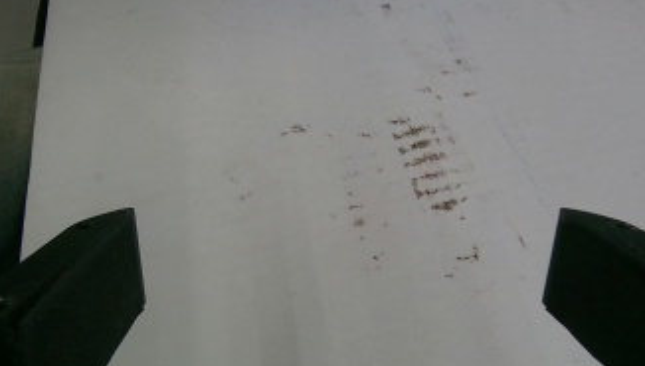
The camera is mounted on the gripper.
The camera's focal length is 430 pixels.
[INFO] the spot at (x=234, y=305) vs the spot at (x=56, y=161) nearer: The spot at (x=234, y=305).
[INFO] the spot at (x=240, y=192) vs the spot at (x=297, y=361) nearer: The spot at (x=297, y=361).
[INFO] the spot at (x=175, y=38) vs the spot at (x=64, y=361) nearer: The spot at (x=64, y=361).
